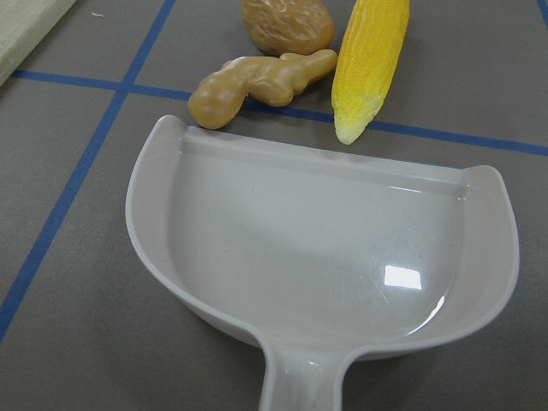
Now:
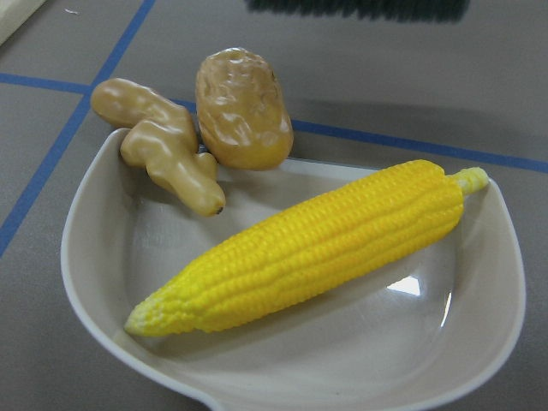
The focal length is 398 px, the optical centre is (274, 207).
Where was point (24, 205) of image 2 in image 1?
[72, 189]
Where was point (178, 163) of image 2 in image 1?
moved
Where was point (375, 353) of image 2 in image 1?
[388, 309]
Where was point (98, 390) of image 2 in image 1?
[152, 343]
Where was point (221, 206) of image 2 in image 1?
moved
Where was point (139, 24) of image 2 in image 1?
[161, 25]
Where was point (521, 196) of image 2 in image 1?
[512, 175]
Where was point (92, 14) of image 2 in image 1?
[116, 16]
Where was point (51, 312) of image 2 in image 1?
[105, 279]
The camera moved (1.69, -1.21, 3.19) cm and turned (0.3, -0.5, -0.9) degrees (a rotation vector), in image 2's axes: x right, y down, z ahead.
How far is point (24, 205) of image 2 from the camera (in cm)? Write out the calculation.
Match in image 1: (72, 189)
Lens distortion: small
Corrected for the turn = (72, 189) rotated by (-0.3, 0.5, 0.9) degrees = (77, 188)
Parallax in x = 77 − 24 = 53 px
Pixels from centre = 77 − 274 = -197 px
Depth = (focal length × move right − pixels from centre × move ahead) ÷ parallax = (398 × 1.69 − (-197) × 3.19) ÷ 53 = (672.62 − (-628.43)) ÷ 53 = 1301.05 ÷ 53 = 24.5 cm
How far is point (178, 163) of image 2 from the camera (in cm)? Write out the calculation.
Match in image 1: it moved, so can't triangulate
Estimated depth ≈ 22.7 cm
